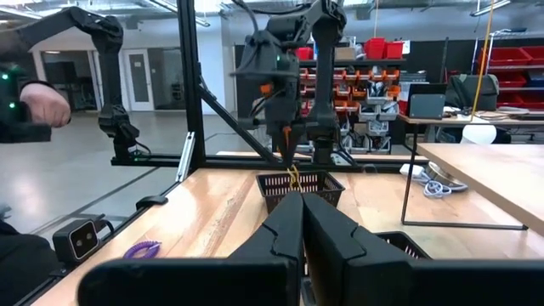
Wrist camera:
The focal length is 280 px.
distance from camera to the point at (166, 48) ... 444.8 cm.
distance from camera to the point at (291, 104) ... 45.8 cm.
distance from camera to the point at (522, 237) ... 44.0 cm.
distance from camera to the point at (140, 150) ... 85.9 cm.
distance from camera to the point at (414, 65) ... 367.2 cm.
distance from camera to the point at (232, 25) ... 447.5 cm.
